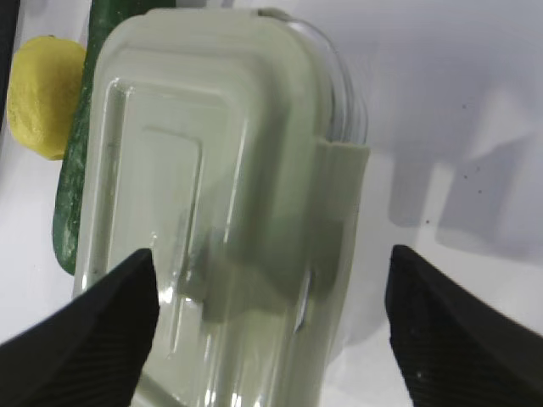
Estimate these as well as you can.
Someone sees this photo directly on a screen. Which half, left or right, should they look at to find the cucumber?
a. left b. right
a
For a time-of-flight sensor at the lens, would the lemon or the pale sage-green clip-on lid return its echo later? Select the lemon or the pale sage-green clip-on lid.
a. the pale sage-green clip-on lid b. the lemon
b
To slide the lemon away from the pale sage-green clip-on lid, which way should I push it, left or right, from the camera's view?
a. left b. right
a
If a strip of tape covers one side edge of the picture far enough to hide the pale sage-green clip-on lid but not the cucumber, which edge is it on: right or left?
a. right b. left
a
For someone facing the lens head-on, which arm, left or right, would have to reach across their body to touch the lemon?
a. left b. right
a
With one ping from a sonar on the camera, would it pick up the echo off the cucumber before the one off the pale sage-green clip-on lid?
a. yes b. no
b
